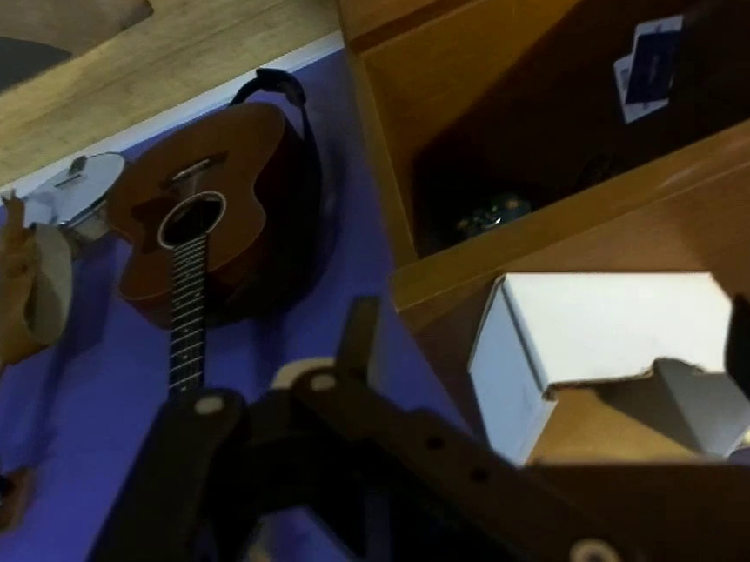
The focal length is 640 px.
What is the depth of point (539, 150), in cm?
77.0
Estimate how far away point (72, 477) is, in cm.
94.7
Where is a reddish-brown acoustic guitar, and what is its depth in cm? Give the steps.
Position in the image: (215, 199)
Edge pixels: (128, 301), (318, 164)
Span in pixels = sqrt((318 - 128)**2 + (301 - 164)**2) = 234 px
True span ~ 40.4 cm
Depth = focal length * true span / span in pixels = 640 * 40.4 / 234 = 110.5 cm
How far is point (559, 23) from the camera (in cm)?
67.6
